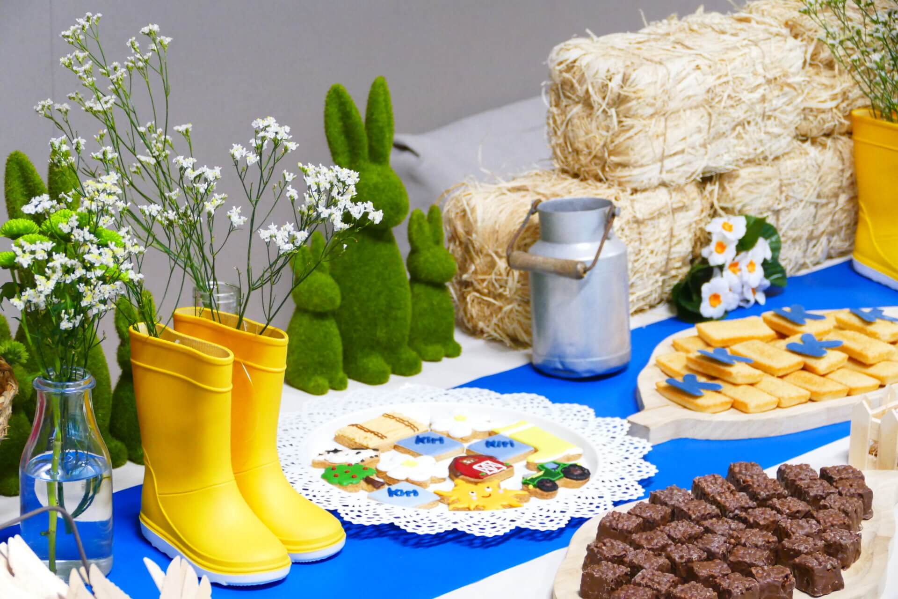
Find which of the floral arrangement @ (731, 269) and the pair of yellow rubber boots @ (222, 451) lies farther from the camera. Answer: The floral arrangement.
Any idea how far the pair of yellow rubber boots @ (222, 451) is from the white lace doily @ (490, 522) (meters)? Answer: 0.23 m.
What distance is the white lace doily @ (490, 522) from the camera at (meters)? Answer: 1.26 m.
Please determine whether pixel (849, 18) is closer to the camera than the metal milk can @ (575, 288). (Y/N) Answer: N.
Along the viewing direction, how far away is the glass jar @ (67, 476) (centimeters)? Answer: 115 cm.
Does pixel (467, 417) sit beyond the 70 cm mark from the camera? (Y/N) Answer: Y.
